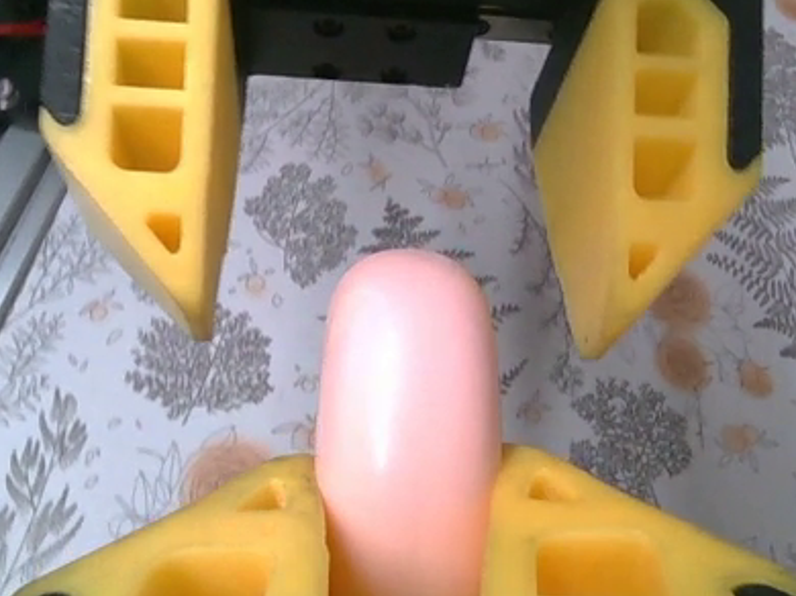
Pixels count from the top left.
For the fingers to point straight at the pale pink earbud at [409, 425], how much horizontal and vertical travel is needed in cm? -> Right 0.1 centimetres and up 1.7 centimetres.
